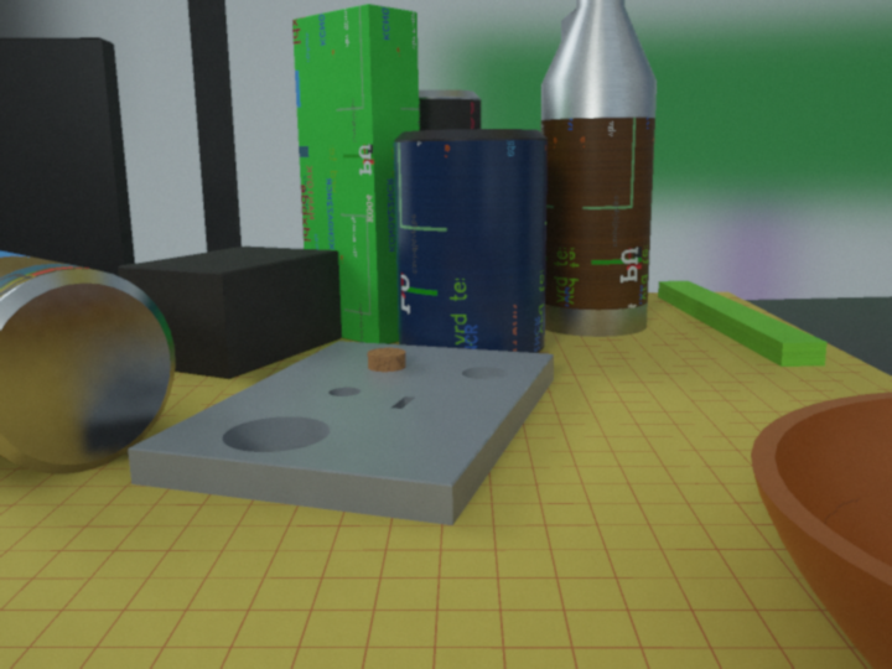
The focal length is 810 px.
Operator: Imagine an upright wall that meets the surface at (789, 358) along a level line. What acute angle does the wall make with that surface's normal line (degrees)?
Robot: 90
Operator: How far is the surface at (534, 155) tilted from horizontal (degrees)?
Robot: 90
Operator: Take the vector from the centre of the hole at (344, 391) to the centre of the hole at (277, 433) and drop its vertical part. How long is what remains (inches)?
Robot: 1.9
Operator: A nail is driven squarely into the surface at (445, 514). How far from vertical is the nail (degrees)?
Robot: 90
